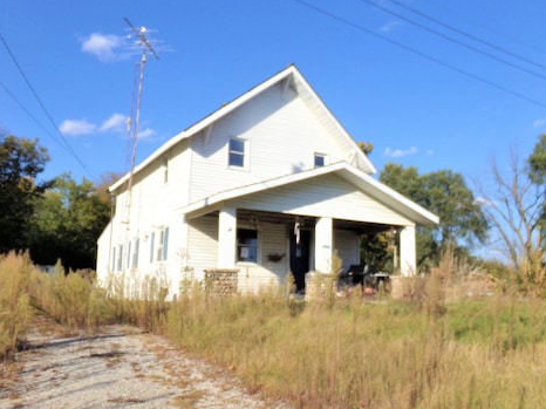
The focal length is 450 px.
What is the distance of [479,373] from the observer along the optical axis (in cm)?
377

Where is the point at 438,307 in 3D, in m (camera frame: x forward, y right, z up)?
(5.80, 2.11, -1.32)

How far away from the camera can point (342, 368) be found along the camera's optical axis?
171 inches

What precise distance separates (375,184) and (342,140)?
4751 millimetres

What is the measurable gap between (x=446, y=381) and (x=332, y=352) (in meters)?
1.18

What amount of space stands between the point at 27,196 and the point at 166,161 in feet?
43.0

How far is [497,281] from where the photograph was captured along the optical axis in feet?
19.1

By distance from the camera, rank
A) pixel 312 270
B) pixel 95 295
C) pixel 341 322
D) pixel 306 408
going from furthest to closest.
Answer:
pixel 312 270 → pixel 95 295 → pixel 341 322 → pixel 306 408

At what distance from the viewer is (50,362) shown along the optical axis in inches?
261

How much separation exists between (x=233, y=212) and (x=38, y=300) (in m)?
5.45

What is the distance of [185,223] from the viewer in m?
14.8

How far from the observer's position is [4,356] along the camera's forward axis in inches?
261

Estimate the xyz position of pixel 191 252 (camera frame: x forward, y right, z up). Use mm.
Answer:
(14738, -2665, -1577)

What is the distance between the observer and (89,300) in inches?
376

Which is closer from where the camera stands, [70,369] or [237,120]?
[70,369]

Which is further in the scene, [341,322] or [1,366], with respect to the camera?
[1,366]

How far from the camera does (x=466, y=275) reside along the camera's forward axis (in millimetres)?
7464

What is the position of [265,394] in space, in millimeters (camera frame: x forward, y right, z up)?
(4985, -86, -2116)

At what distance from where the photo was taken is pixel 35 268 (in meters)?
10.8

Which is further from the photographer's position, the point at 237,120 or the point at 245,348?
the point at 237,120

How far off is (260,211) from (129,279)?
4.48 meters

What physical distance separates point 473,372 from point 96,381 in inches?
173

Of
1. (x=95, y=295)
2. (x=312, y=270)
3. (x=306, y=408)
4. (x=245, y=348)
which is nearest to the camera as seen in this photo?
(x=306, y=408)
